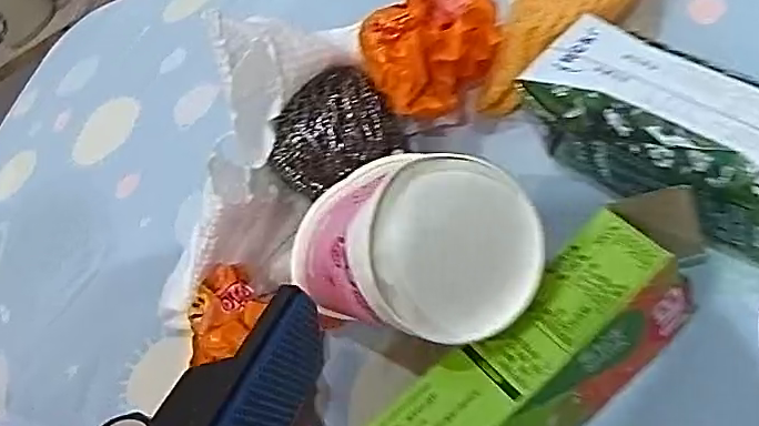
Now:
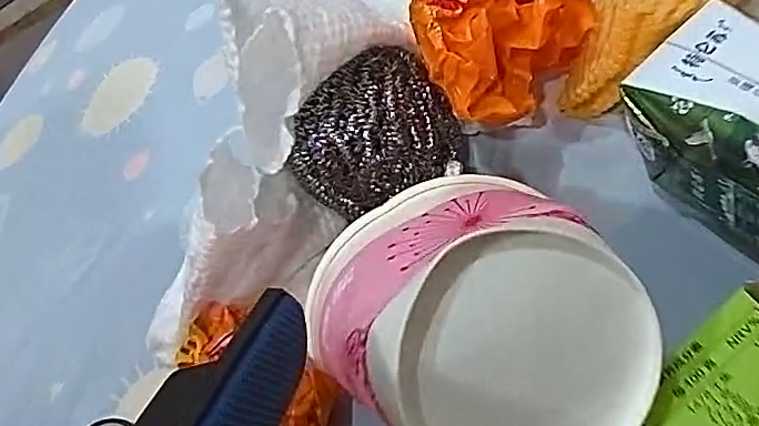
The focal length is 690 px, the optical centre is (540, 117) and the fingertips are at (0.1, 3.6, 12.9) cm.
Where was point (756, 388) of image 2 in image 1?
[618, 272]
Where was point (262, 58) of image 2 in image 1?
[250, 75]
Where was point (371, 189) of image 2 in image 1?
[336, 173]
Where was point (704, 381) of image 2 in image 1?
[579, 269]
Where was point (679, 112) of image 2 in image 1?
[559, 95]
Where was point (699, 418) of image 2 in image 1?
[577, 293]
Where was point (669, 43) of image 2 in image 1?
[552, 48]
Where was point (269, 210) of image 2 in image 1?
[258, 193]
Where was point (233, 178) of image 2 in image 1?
[229, 172]
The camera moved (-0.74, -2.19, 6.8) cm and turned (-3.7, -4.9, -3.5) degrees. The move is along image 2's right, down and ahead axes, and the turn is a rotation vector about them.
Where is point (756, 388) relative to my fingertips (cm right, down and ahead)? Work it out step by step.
In image 1: (618, 272)
Lens distortion: too large to triangulate
Depth ≈ 13.0 cm
Right of the camera ≈ 4.5 cm
Down from the camera ≈ 5.6 cm
From the fingertips = (right, down, depth) − fingertips = (4.5, 5.6, 13.0) − (0.1, 3.6, 12.9) = (4.4, 2.0, 0.1) cm
Between the fingers? no
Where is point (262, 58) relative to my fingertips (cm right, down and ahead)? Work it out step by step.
In image 1: (250, 75)
Lens distortion: too large to triangulate
Depth ≈ 19.5 cm
Right of the camera ≈ -8.4 cm
Down from the camera ≈ -1.8 cm
From the fingertips = (right, down, depth) − fingertips = (-8.4, -1.8, 19.5) − (0.1, 3.6, 12.9) = (-8.5, -5.4, 6.6) cm
Between the fingers? no
